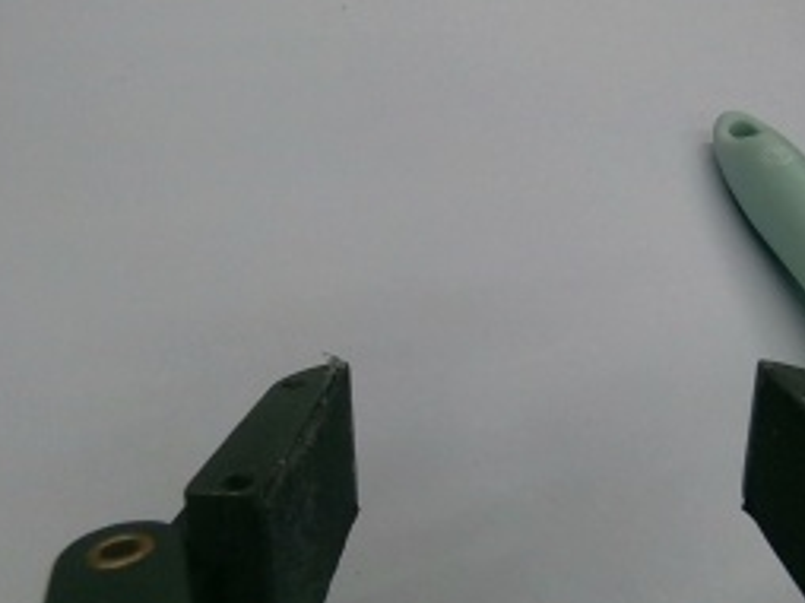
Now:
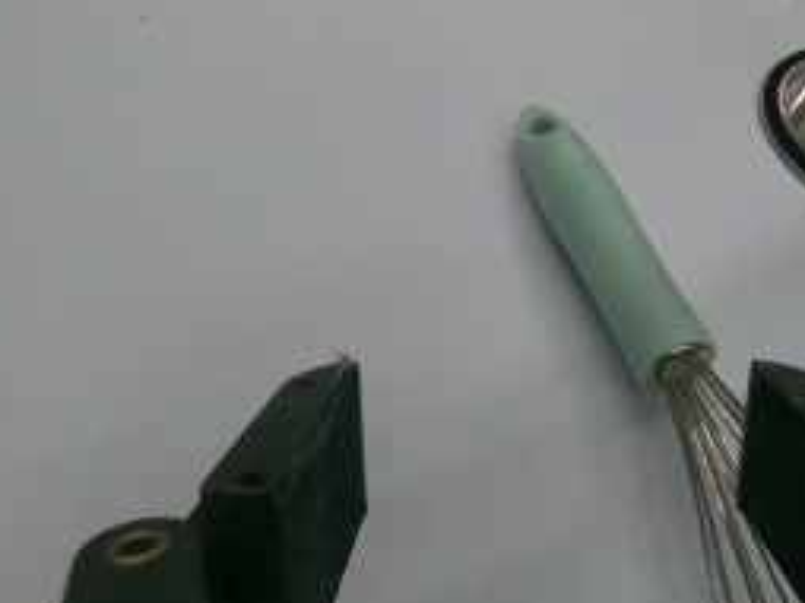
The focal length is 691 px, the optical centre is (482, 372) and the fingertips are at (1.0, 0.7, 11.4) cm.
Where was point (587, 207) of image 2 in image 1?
[804, 207]
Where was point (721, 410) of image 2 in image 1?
out of view
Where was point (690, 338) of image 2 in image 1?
out of view
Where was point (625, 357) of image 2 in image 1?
out of view
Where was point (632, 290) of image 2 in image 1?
out of view
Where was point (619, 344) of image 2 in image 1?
out of view
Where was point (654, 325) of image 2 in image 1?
out of view
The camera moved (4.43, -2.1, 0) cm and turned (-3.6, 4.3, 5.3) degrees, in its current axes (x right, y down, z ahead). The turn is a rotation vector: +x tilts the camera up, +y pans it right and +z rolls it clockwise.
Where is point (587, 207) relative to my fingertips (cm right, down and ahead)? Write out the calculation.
Same point in image 1: (804, 207)
Lens distortion: small
Corrected for the turn = (804, 207) rotated by (3.6, -4.3, -5.3) degrees = (730, 140)
Shift in x = 730 - 587 = 143 px
Pixels from centre = 730 - 482 = 248 px
Depth = (focal length * move right - pixels from centre * move ahead) / shift = (691 * 4.43 - 248 * 0) / 143 = (3061.13 - 0) / 143 = 3061.13 / 143 = 21.4 cm
Right of the camera = (x - centre x) * depth / focal length = (587 - 482) * 21.4 / 691 = 3.3 cm
Down from the camera = (y - centre y) * depth / focal length = (207 - 372) * 21.4 / 691 = -5.1 cm
From the fingertips = (right, down, depth) - fingertips = (3.3, -5.1, 21.4) - (1.0, 0.7, 11.4) = (2.3, -5.8, 10.0) cm
Between the fingers? no
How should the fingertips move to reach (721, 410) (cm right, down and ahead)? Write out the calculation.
Same point in image 1: out of view, so can't triangulate
Estimated depth ~ 18.3 cm
Right of the camera = (x - centre x) * depth / focal length = (721 - 482) * 18.3 / 691 = 6.3 cm
Down from the camera = (y - centre y) * depth / focal length = (410 - 372) * 18.3 / 691 = 1.0 cm
From the fingertips = (right, down, depth) - fingertips = (6.3, 1.0, 18.3) - (1.0, 0.7, 11.4) = (5.3, 0.3, 6.9) cm
Between the fingers? no
